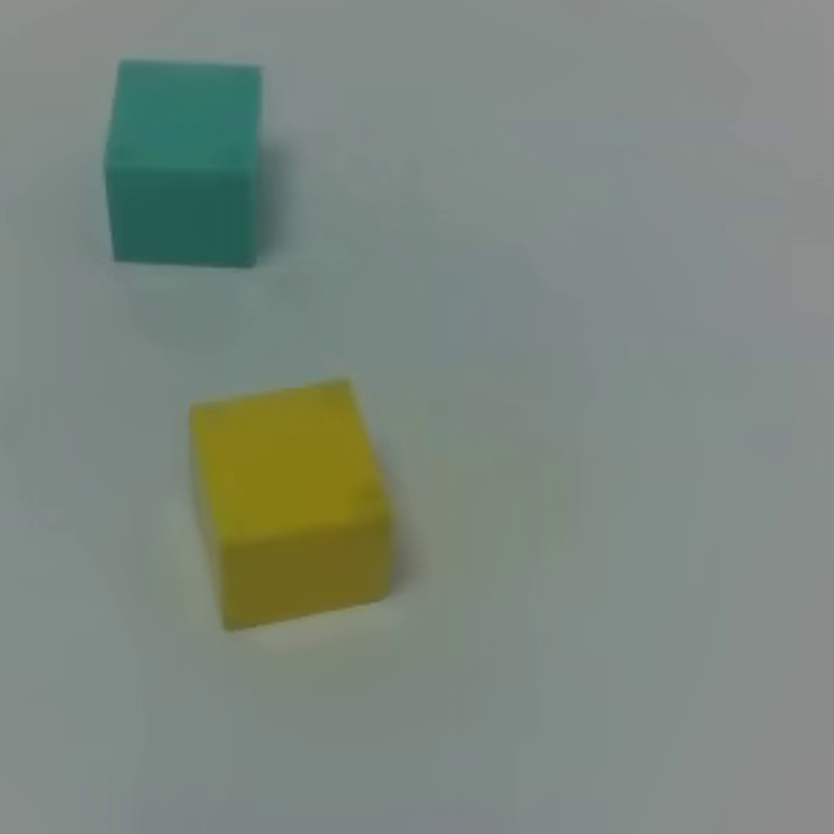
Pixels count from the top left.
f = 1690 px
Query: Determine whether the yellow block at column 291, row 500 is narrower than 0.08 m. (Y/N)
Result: Y
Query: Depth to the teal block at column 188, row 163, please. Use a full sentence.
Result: In camera coordinates, the teal block at column 188, row 163 has a depth of 47.0 cm.
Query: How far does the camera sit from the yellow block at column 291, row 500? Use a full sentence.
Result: Seen from the camera, the yellow block at column 291, row 500 lies at a depth of 39.6 cm.
